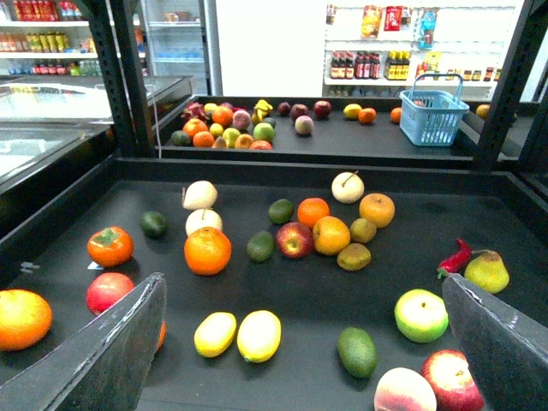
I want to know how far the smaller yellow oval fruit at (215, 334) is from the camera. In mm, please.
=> Roughly 543 millimetres.
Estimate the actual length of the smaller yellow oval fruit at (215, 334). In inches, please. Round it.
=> Roughly 3 inches.
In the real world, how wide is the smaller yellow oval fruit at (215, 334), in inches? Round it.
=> Roughly 2 inches.
